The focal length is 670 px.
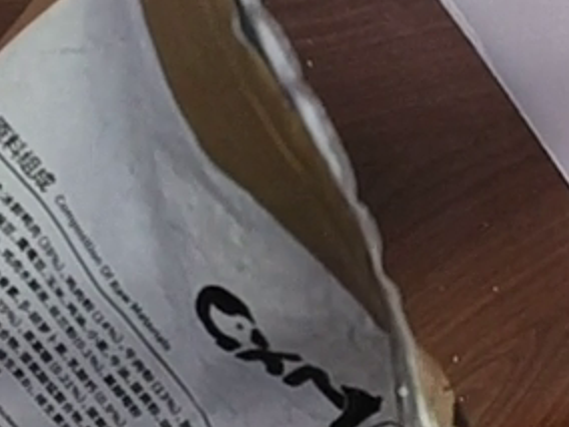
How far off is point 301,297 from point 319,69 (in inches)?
18.79

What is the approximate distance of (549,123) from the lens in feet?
2.38

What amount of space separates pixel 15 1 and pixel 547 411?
1.691 ft

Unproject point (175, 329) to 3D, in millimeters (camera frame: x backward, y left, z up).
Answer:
(-125, 21, -22)

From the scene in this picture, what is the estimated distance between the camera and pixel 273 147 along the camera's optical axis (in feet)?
0.33

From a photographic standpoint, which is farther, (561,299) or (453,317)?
(561,299)

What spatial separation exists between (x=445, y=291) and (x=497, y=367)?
0.242 ft

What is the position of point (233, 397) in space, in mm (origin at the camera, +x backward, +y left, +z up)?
(-124, 10, -34)

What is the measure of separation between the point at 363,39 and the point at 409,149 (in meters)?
0.12

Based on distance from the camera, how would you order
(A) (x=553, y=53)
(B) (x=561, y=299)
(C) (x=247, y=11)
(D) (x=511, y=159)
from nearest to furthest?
(C) (x=247, y=11)
(B) (x=561, y=299)
(D) (x=511, y=159)
(A) (x=553, y=53)

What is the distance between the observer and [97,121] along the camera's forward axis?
122 millimetres

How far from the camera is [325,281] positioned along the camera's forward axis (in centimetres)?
10.5

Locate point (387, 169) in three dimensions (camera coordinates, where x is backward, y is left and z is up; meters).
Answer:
(-0.547, -0.084, 0.036)

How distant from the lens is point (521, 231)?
59.7 cm

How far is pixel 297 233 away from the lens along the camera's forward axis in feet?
0.34

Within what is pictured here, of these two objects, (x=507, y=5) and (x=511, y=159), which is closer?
(x=511, y=159)

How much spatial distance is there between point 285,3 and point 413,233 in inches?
9.32

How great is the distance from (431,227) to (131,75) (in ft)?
1.47

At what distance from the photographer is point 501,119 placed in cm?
67.4

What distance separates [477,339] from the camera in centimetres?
50.3

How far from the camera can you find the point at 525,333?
0.53 meters

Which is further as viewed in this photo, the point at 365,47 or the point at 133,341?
the point at 365,47

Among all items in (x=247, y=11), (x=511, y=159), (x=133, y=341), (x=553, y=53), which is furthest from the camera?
(x=553, y=53)
